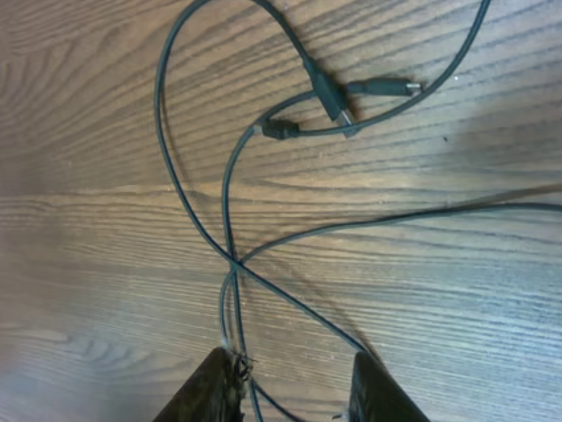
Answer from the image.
> Could you estimate how far pixel (353, 156) is from the camera, in cm? Format: JSON
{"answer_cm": 25.4}
> From the camera's point of view, how much farther is pixel (259, 275) than pixel (542, 410), in cm? Format: JSON
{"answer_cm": 7.9}
> Say whether pixel (258, 410) is located less than 62 centimeters from the camera that shot this. Format: JSON
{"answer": true}
> What's the depth to pixel (512, 197), in cm? Format: JSON
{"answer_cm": 21.6}
> Depth estimate for pixel (434, 195), please. [cm] Format: JSON
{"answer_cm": 23.6}
> Let me know whether pixel (154, 269) is farther from the camera than 18 centimeters. Format: JSON
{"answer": true}
> Q: distance between pixel (259, 275) and pixel (512, 197), in cm? Format: JSON
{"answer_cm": 17.9}
